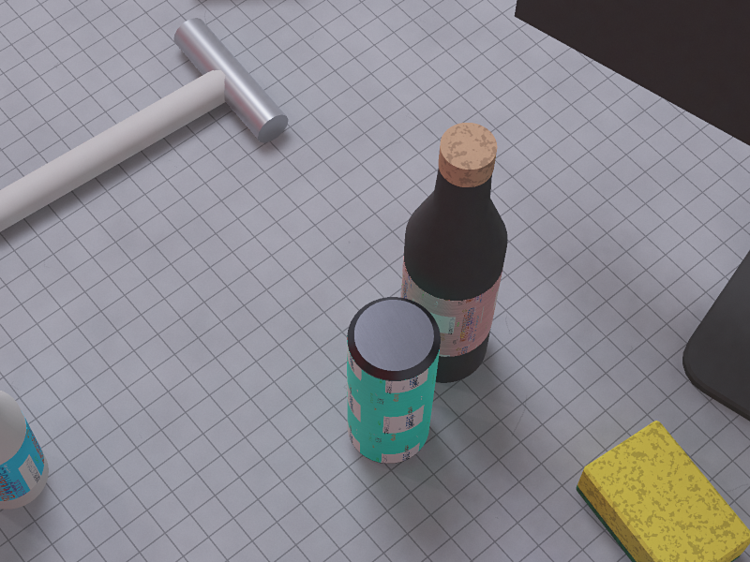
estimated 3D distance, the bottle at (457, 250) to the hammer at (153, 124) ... 30.4 cm
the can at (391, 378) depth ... 76.2 cm
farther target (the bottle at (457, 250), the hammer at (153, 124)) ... the hammer
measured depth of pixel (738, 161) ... 99.4 cm
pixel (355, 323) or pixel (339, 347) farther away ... pixel (339, 347)
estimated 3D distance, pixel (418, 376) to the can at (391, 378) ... 1.6 cm
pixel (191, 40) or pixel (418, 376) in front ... pixel (418, 376)
